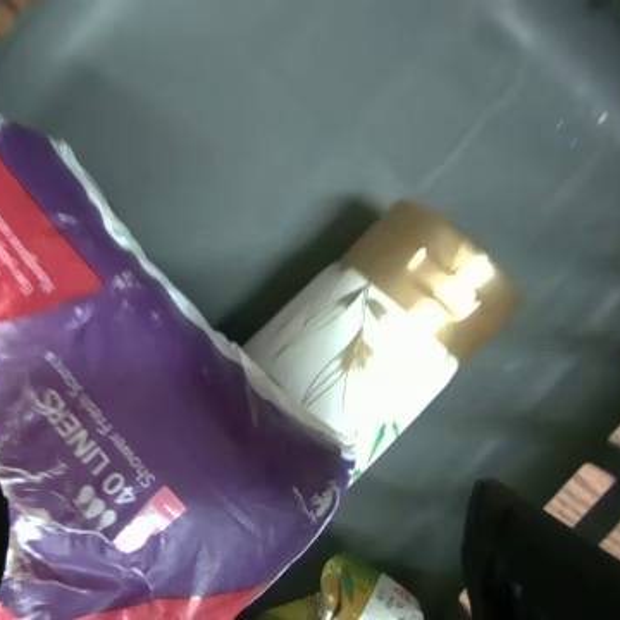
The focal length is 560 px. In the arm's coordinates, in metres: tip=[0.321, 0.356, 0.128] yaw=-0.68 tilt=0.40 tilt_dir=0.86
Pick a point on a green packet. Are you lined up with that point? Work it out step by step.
Green packet: at (359, 595)
Spot straight below the gripper: (220, 390)
Error right in the image ≈ 0.044 m
Error up in the image ≈ -0.057 m
Image right, in the arm's axes = (cos(yaw), sin(yaw)) = (cos(-0.68), sin(-0.68)) = (0.778, -0.629)
Image up, in the arm's axes = (-sin(yaw), cos(yaw)) = (0.629, 0.778)
Move = error right × image right + error up × image up = 0.044 × (0.778, -0.629) + (-0.057) × (0.629, 0.778) = (-0.002, -0.072) m
New position = tip + move = (0.321, 0.356) + (-0.002, -0.072) = (0.319, 0.284) m
Distance to move = √((-0.002)² + (-0.072)²) = 0.072 m
Lined up (within 0.02 m)? 0.072 ≥ 0.02, so no
